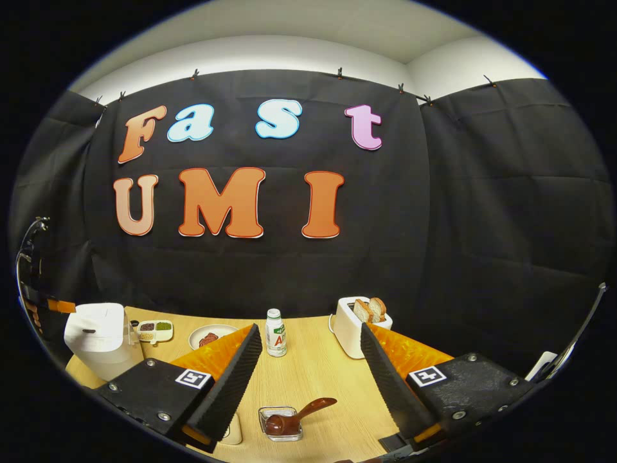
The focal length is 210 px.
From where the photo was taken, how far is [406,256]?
3.041 feet

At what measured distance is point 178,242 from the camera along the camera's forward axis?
742 mm

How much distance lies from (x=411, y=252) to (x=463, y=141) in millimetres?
727

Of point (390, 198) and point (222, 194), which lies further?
point (390, 198)

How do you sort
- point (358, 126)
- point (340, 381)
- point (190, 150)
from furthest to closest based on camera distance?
point (358, 126) > point (190, 150) > point (340, 381)

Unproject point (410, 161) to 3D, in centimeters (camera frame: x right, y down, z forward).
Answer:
(52.9, -41.7, 91.8)

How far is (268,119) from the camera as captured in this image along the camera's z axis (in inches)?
29.72

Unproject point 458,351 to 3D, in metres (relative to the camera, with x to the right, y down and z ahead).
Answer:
(0.698, 0.624, 0.595)

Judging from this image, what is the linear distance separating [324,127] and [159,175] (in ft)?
2.534

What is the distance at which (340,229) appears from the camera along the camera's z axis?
859mm

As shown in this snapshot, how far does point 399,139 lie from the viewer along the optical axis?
2.959 ft

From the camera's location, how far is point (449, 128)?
0.782 meters

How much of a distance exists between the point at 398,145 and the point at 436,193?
1.124 feet

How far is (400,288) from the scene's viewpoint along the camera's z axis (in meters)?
0.930

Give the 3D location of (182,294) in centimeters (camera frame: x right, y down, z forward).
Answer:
(-56.9, 31.9, 76.4)

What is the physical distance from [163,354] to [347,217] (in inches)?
36.48

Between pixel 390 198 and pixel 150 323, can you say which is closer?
pixel 150 323

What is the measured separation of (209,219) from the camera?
744 mm

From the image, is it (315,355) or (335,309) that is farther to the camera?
(335,309)

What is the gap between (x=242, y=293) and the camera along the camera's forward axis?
2.631 ft

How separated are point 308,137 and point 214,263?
0.716 metres

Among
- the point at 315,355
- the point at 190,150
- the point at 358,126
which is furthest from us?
the point at 358,126

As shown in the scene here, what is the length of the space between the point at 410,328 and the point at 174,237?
128.5 cm
